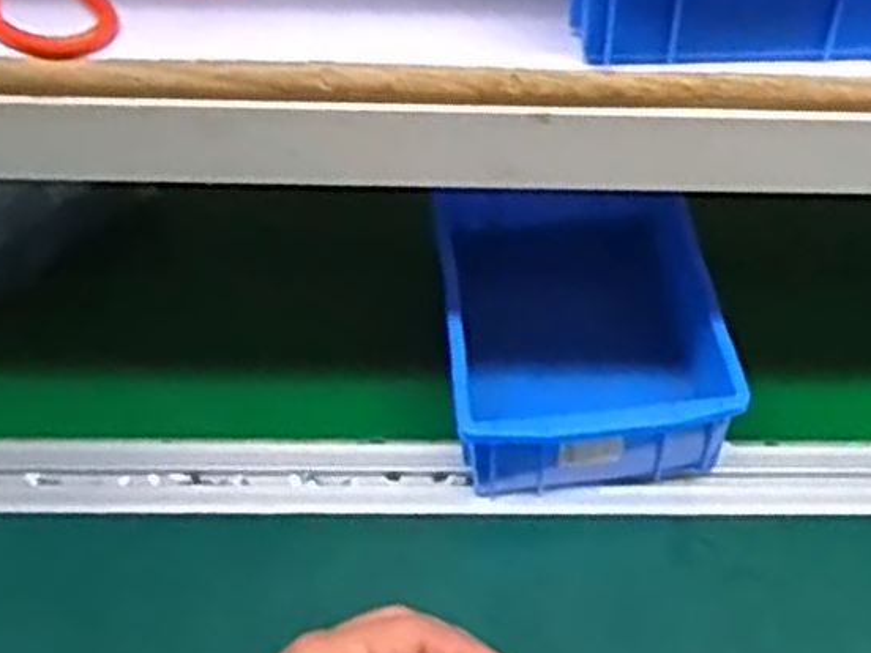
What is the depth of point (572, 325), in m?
0.586
